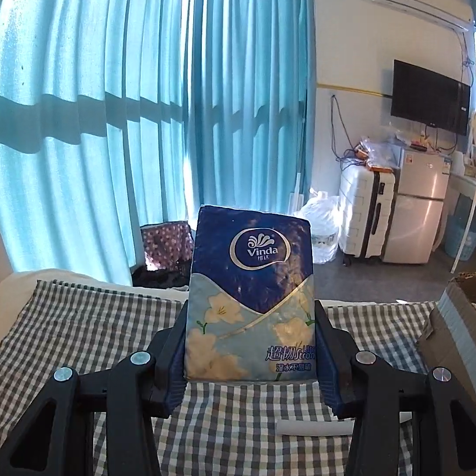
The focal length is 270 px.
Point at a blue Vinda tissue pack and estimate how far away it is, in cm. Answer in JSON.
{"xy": [251, 325], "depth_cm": 9.3}
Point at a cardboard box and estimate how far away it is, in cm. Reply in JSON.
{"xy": [457, 340], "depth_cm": 26.2}
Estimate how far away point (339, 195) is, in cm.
183.9
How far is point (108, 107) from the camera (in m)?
0.94
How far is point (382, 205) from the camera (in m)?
1.52
